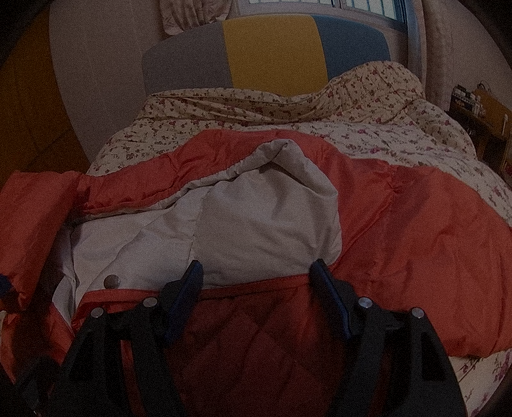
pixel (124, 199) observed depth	16.1 centimeters
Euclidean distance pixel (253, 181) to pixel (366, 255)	8.9 centimeters
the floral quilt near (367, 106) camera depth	62.6 centimeters
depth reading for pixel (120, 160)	42.0 centimeters
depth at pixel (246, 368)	7.8 centimeters
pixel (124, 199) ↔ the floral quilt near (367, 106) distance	86.4 centimeters
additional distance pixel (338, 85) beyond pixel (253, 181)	45.2 centimeters
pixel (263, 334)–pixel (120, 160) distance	53.1 centimeters
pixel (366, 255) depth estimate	10.1 centimeters
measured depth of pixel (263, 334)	9.3 centimeters
